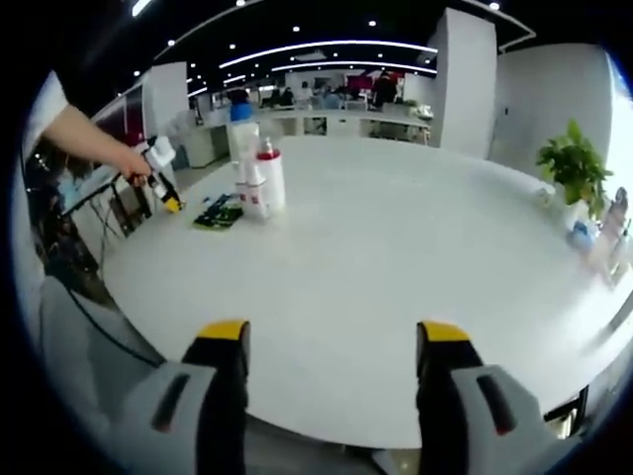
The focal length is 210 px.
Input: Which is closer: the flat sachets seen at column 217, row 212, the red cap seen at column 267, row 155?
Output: The red cap is closest.
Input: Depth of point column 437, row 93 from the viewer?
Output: 208.0 centimeters, roughly.
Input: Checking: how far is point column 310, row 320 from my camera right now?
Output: 22.7 centimeters from the camera.
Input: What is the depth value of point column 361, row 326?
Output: Roughly 21.9 centimeters.
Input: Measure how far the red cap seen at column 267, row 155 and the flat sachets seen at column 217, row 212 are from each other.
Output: 18.9 centimeters
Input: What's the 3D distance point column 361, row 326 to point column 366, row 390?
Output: Roughly 7.8 centimeters in a straight line.
